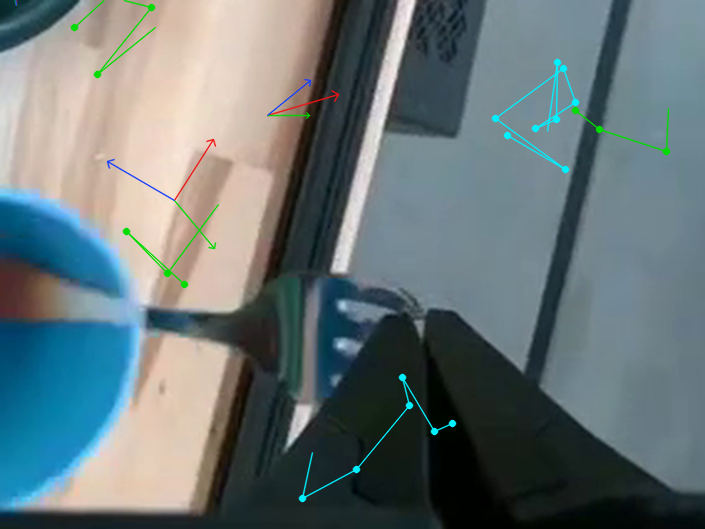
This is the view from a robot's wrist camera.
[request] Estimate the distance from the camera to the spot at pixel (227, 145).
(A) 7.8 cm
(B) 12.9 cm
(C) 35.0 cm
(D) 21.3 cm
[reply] (C)
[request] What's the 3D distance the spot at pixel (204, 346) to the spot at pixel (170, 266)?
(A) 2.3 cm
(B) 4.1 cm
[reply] (B)
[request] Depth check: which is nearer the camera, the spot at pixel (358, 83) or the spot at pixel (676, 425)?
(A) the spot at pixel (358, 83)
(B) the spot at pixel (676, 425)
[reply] (A)
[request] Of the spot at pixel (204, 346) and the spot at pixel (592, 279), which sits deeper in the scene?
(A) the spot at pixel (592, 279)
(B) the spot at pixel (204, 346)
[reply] (A)
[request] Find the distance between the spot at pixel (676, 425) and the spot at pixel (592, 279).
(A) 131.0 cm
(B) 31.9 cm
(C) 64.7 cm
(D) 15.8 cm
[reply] (C)
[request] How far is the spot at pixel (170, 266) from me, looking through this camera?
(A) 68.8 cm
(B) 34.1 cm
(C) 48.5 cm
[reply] (B)
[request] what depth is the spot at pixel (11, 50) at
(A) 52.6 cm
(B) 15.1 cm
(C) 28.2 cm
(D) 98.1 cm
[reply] (C)
